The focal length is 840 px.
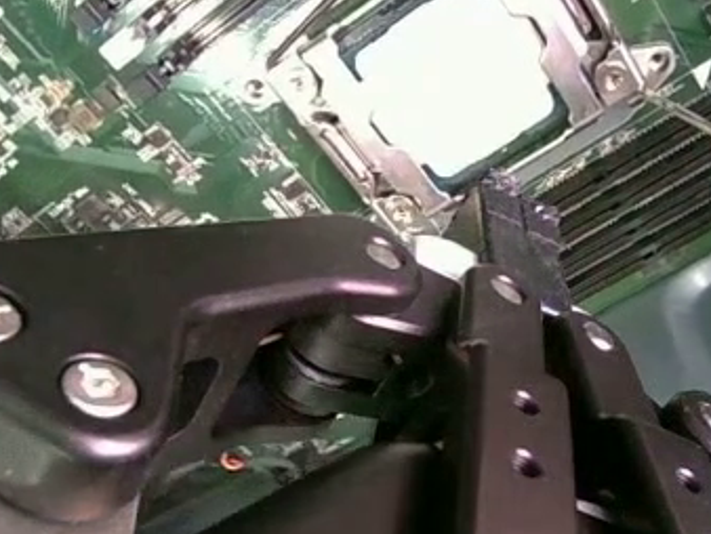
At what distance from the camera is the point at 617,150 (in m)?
0.232

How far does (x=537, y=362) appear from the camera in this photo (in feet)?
0.330

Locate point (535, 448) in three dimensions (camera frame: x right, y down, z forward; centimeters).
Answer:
(1.8, 1.9, 8.3)

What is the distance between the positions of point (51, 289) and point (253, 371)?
34 mm

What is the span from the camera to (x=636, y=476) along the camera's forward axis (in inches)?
3.47

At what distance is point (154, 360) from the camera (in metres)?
0.078

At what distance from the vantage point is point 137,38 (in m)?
0.212

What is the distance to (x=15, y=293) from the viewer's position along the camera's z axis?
7.8 centimetres

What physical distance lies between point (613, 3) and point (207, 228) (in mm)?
153

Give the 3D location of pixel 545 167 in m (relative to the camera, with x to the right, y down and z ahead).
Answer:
(0.054, -0.028, 0.235)

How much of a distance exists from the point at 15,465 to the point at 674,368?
0.638 ft

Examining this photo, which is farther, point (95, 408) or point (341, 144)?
point (341, 144)

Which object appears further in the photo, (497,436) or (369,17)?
(369,17)

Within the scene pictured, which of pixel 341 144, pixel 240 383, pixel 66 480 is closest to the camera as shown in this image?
pixel 66 480

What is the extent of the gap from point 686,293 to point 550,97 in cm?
7.6

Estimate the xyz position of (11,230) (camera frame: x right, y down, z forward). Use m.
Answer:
(-0.103, -0.011, 0.263)

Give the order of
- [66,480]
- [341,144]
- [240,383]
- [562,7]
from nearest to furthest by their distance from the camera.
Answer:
[66,480] < [240,383] < [562,7] < [341,144]

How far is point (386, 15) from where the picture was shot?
0.214m

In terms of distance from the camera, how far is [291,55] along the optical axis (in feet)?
0.730

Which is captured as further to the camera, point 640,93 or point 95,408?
point 640,93

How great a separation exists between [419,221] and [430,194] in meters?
0.011

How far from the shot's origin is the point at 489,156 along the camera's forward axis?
23.0 centimetres

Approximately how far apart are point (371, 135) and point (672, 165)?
0.086m
